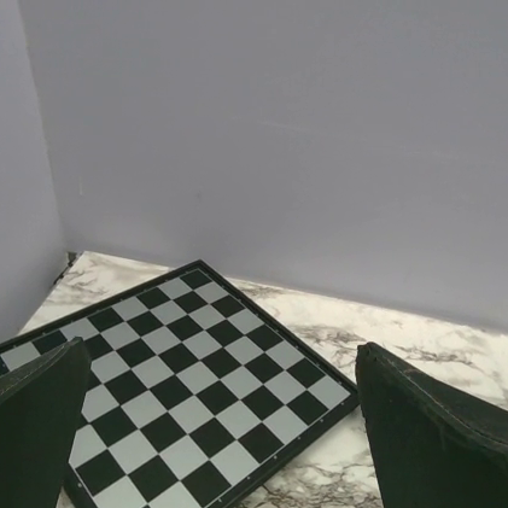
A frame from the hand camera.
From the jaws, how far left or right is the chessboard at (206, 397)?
left: 3.1 cm
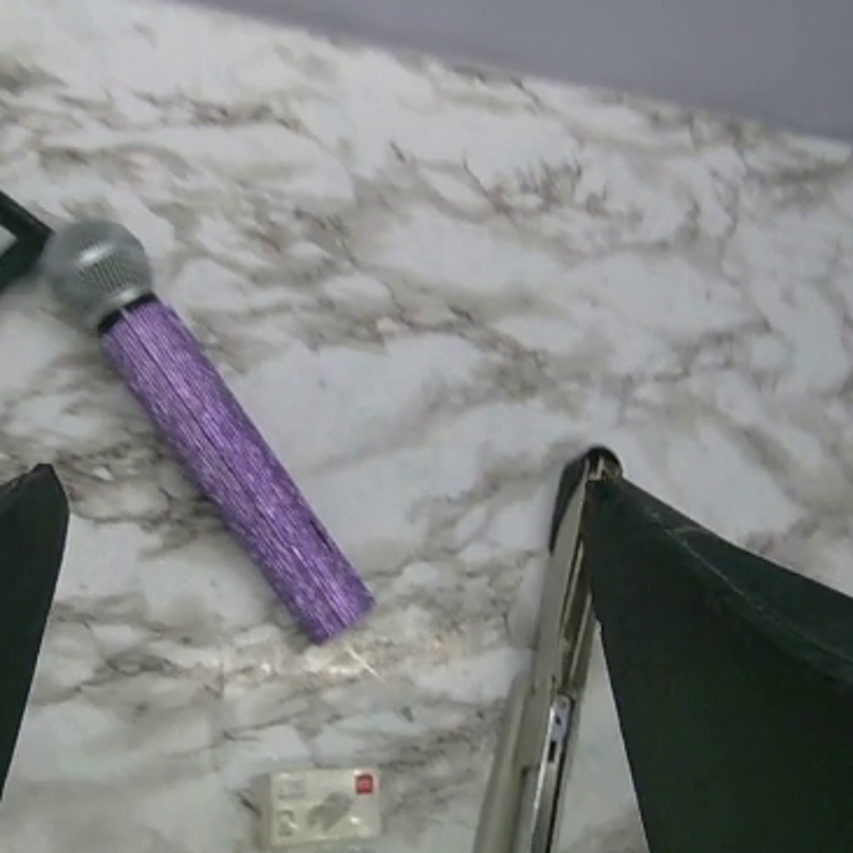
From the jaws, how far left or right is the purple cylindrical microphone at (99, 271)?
left: 11.9 cm
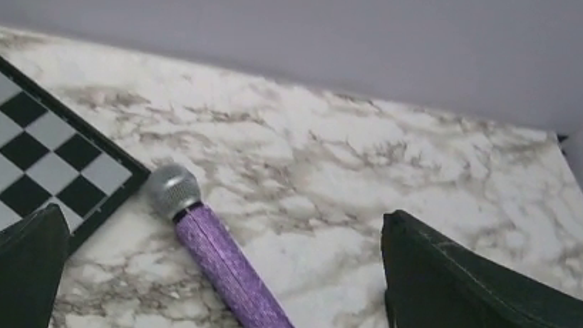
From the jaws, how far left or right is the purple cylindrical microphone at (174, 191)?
left: 6.2 cm
